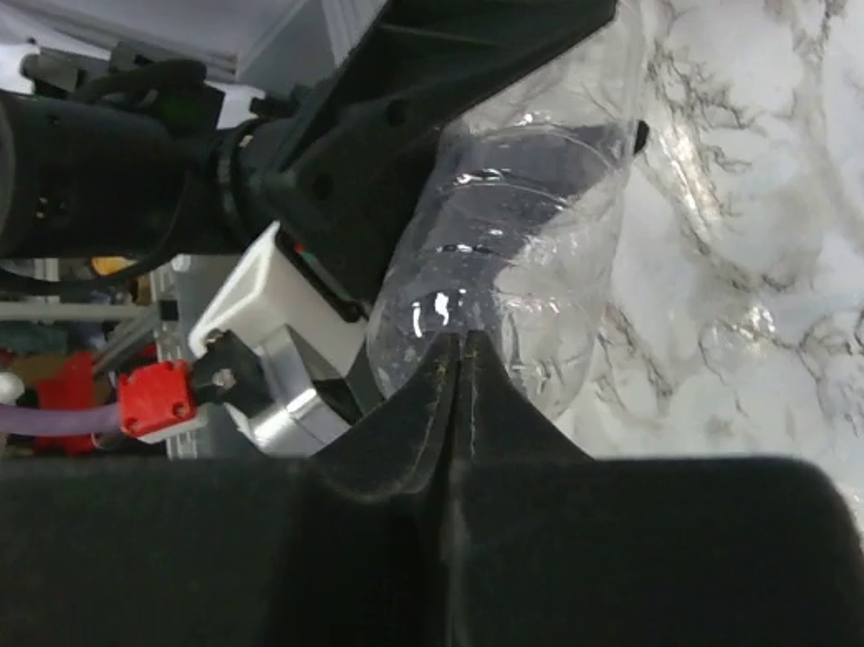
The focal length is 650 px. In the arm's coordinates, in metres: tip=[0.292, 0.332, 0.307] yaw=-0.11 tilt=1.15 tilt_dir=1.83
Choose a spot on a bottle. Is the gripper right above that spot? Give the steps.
Bottle: pixel (513, 255)
Going straight down, the gripper lands at: (805, 342)
Offset right in the image ≈ -0.009 m
Offset up in the image ≈ 0.024 m
Image right, in the arm's axes = (cos(yaw), sin(yaw)) = (cos(-0.11), sin(-0.11)) = (0.994, -0.110)
Image up, in the arm's axes = (-sin(yaw), cos(yaw)) = (0.110, 0.994)
Move = offset right × image right + offset up × image up = -0.009 × (0.994, -0.110) + 0.024 × (0.110, 0.994) = (-0.006, 0.025) m
Target = tip + move = (0.292, 0.332) + (-0.006, 0.025) = (0.286, 0.357) m
Length of the move = √((-0.006)² + 0.025²) = 0.026 m
Lined up (within 0.02 m)? 0.026 ≥ 0.02, so no
